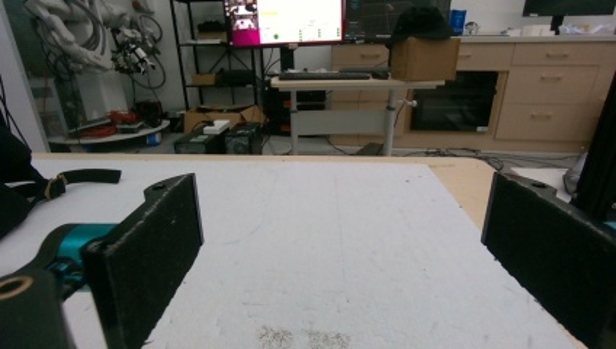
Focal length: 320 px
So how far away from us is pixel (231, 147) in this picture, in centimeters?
Looks like 178.7 cm.
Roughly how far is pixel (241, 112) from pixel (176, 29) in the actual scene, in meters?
About 1.019 m apart.
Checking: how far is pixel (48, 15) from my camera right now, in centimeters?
Its depth is about 195.0 cm.
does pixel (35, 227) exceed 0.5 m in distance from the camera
No
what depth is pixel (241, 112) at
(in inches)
Around 105.3 in.
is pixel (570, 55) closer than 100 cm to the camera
No
